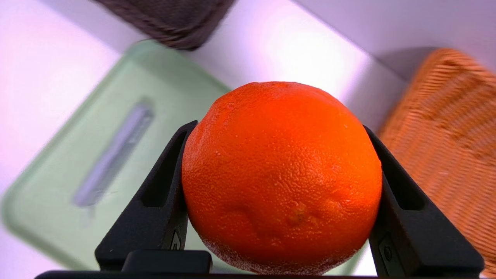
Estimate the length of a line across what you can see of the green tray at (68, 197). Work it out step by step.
Real span ≈ 27.2 cm
Edges: (38, 248), (181, 55)
Span in the image = √((181 − 38)² + (248 − 55)²) = 240 px
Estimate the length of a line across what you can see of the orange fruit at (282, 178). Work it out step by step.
Real span ≈ 6.5 cm
Edges: (181, 178), (381, 178)
Span in the image = 381 − 181 = 200 px
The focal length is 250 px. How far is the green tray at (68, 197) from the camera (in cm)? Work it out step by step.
Depth = focal length × real span ÷ span in the image = 250 × 27.2 ÷ 240 = 28.3 cm
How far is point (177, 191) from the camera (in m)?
0.084
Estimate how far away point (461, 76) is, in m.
0.291
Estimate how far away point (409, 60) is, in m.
0.331
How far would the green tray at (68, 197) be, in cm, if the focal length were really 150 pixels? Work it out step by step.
Depth = focal length × real span ÷ span in the image = 150 × 27.2 ÷ 240 = 17.0 cm
